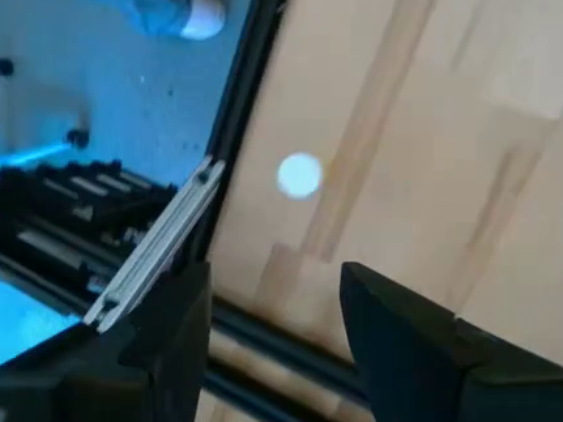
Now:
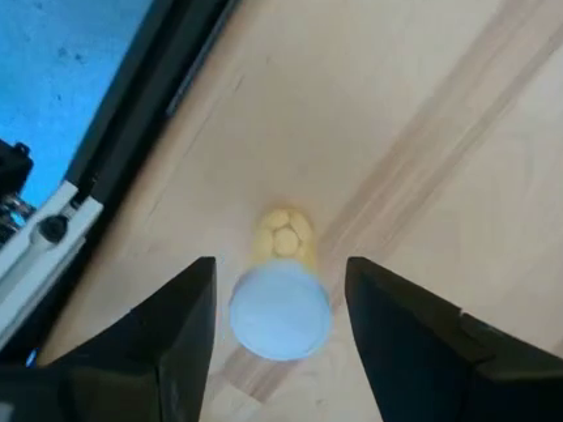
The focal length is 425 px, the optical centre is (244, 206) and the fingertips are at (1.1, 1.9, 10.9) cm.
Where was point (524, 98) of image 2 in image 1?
[419, 51]
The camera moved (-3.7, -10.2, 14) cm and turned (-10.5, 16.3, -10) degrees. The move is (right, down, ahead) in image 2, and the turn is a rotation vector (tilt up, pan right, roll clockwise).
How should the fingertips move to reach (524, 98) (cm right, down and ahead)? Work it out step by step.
In image 1: (419, 51)
Lens distortion: small
Without the rotation = (419, 51) rotated by (10.5, -16.3, 10) degrees = (328, -4)
Disparity in x = 328 - 524 = -196 px
Pixels from centre = 328 - 244 = 84 px
Depth = (focal length · move right - pixels from centre · move ahead) / disparity = (425 · (-3.7) - 84 · 14) / (-196) = (-1572.5 - 1176) / (-196) = -2748.5 / (-196) = 14.0 cm
Right of the camera = (x - centre x) · depth / focal length = (524 - 244) · 14.0 / 425 = 9.2 cm
Down from the camera = (y - centre y) · depth / focal length = (98 - 206) · 14.0 / 425 = -3.6 cm
Offset = (right, down, depth) - fingertips = (9.2, -3.6, 14.0) - (1.1, 1.9, 10.9) = (8.1, -5.5, 3.1) cm
Between the fingers? no
